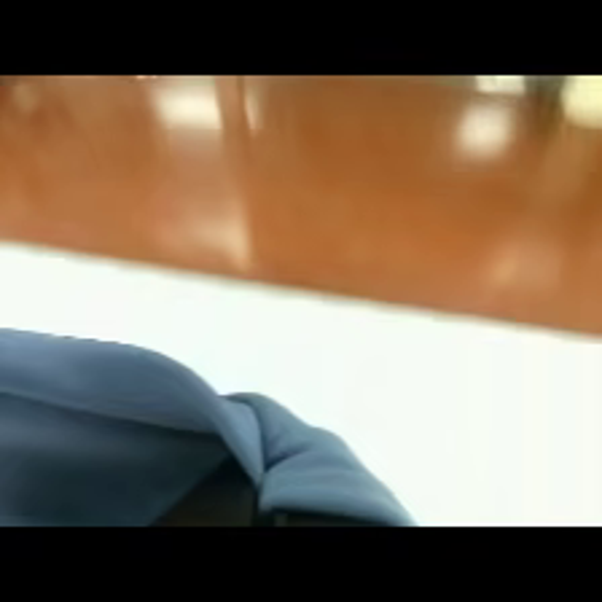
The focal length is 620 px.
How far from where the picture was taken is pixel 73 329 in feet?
2.878

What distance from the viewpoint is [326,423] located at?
0.763m

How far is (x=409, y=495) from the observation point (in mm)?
699

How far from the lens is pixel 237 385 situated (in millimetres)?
806

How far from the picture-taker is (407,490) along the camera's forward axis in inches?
27.65

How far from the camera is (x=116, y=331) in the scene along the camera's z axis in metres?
0.871
